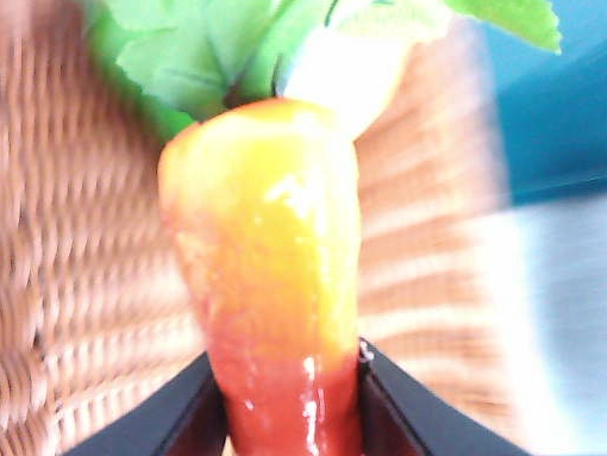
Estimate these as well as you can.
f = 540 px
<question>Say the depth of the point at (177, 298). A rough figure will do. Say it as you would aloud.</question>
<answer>twenty-one centimetres</answer>
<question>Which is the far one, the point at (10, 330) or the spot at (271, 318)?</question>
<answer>the point at (10, 330)</answer>
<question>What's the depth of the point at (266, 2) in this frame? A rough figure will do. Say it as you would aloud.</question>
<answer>ten centimetres</answer>
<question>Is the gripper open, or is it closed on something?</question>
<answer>Closed on an object</answer>
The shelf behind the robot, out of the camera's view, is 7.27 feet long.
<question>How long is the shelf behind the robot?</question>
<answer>The shelf is 7.27 feet long.</answer>
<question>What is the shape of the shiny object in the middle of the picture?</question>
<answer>It is long and rounded, wider at the top end and narrower lower down.</answer>
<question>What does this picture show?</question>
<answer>A close-up of a shiny yellow, orange and red object between dark gripper fingers, with green leaves and a woven tan surface behind it.</answer>
